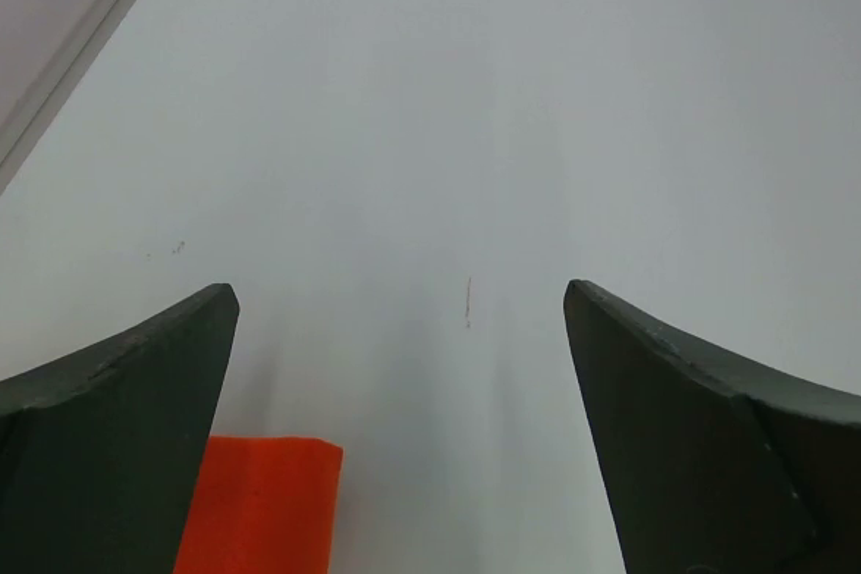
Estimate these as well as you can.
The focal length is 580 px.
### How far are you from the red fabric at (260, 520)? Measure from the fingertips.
8.9cm

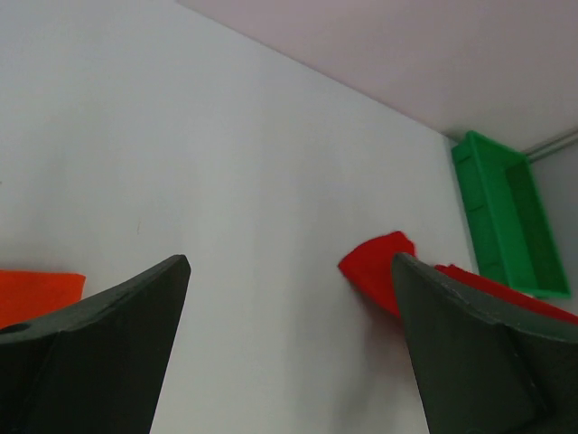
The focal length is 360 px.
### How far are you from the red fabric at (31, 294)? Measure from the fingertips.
28.4cm

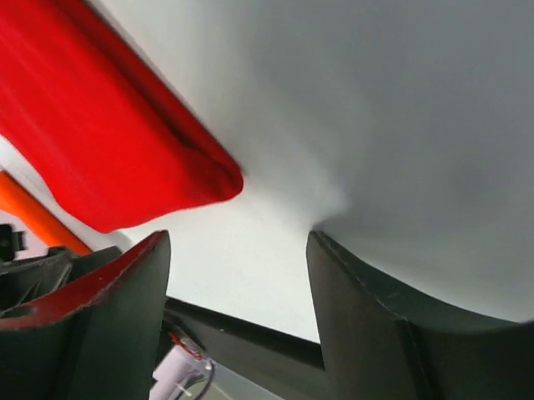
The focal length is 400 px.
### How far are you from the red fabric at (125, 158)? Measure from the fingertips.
7.0cm

